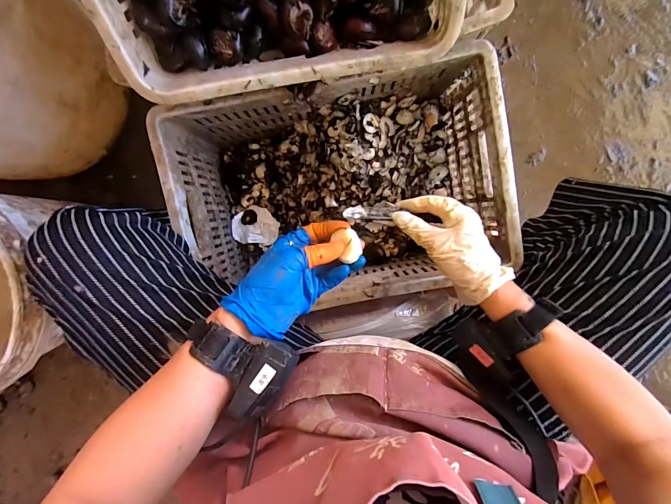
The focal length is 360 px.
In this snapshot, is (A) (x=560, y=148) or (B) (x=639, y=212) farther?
(A) (x=560, y=148)

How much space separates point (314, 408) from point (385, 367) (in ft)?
0.25

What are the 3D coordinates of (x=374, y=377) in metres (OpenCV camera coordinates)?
(0.036, 0.116, 0.329)

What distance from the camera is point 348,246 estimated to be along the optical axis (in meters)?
0.36

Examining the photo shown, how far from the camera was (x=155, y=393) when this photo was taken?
29.8 cm

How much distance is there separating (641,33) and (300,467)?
0.98 meters

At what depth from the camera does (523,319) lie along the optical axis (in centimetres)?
33.2

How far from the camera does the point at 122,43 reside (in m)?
0.35

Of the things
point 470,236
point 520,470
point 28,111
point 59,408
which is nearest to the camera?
point 520,470

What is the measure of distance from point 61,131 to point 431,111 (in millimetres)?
617

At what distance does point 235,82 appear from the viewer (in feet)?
1.23

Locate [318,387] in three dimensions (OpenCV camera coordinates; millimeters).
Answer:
(-16, 125, 326)

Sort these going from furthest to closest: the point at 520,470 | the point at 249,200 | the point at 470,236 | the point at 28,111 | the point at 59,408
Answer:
1. the point at 59,408
2. the point at 249,200
3. the point at 28,111
4. the point at 470,236
5. the point at 520,470

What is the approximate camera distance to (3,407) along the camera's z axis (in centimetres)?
81.6

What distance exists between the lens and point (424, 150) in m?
0.65

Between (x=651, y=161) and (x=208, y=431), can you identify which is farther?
(x=651, y=161)

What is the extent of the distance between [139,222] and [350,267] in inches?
10.02

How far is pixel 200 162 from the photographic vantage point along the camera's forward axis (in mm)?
596

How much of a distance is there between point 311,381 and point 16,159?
58.3cm

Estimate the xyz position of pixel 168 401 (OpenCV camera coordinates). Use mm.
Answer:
(-138, 123, 293)

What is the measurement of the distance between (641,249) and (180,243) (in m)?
0.53

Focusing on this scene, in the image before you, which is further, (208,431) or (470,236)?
(470,236)

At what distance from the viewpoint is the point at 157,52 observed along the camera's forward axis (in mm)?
408
